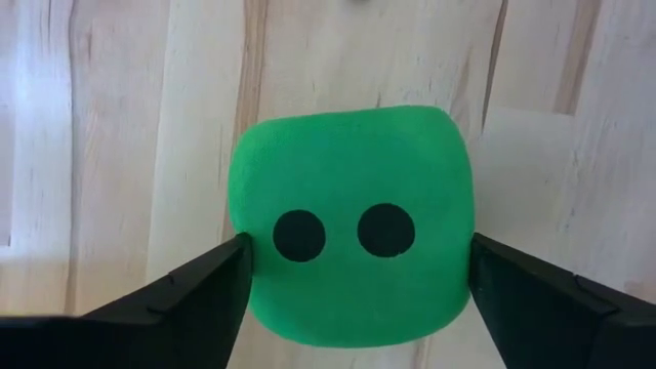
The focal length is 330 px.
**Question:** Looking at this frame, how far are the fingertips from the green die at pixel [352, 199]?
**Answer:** 0.7 in

